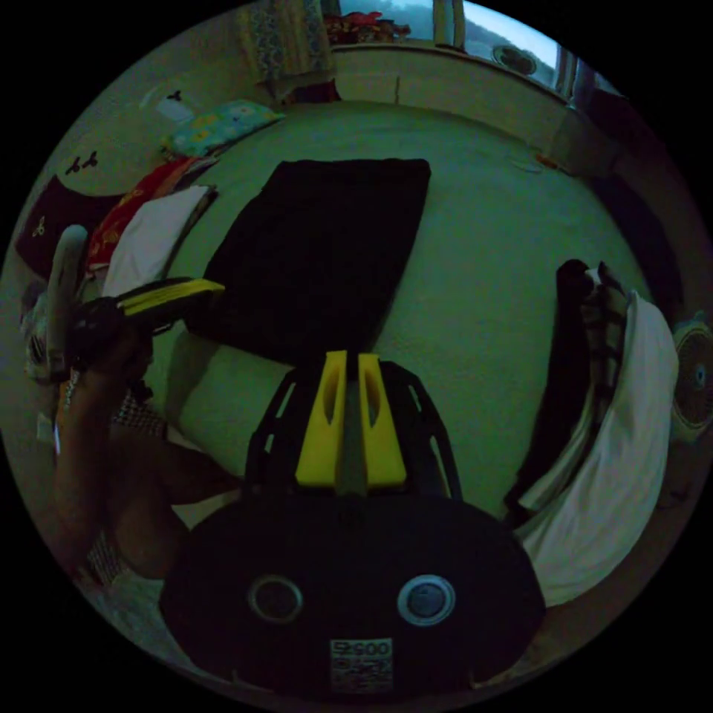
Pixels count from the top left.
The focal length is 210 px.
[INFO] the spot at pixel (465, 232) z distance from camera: 30.7 cm
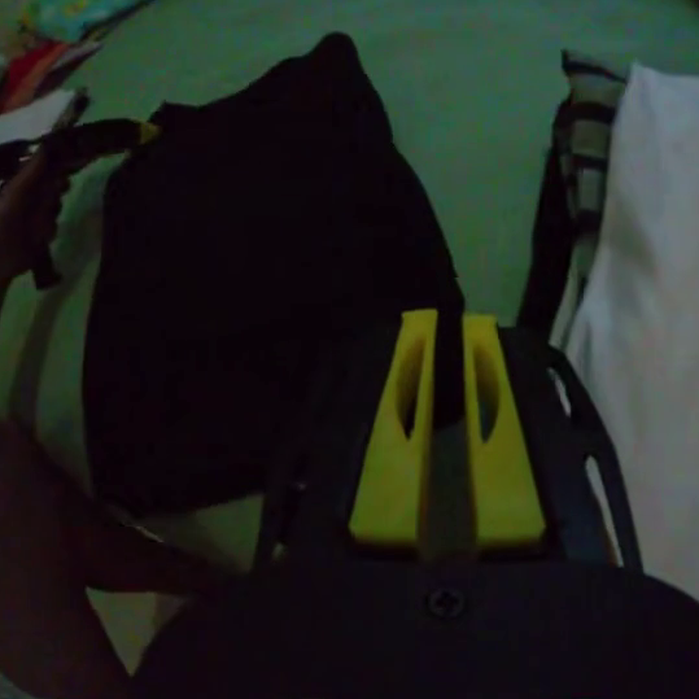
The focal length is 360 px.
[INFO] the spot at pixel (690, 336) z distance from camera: 13.4 cm
